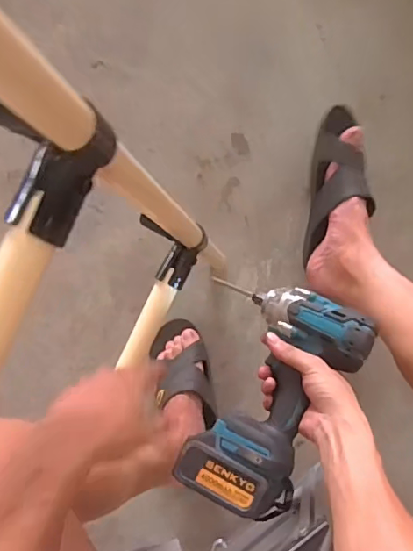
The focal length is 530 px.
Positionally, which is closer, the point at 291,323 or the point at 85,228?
the point at 291,323

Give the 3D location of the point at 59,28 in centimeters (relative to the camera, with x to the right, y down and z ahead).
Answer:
(-23.3, -39.4, 103.2)

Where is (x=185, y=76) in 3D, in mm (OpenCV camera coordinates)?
(-23, -310, 964)

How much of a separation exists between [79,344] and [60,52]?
487 millimetres

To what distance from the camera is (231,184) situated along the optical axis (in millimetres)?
896

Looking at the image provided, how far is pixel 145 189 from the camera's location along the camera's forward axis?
933mm

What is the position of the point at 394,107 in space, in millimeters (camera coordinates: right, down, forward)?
(300, -253, 864)

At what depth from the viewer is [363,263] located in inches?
28.59

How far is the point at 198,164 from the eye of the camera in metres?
0.908

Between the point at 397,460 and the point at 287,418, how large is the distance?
1.179ft

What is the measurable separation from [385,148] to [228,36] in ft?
1.045

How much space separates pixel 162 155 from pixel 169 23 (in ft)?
0.763

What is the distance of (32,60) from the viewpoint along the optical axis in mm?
269

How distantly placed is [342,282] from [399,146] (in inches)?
10.25

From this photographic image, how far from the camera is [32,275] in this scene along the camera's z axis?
1.108ft

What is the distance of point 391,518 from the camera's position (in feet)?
1.283

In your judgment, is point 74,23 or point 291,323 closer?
point 291,323

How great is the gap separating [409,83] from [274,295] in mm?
472

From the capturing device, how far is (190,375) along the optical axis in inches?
32.08

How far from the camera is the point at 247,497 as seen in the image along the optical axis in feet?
1.708
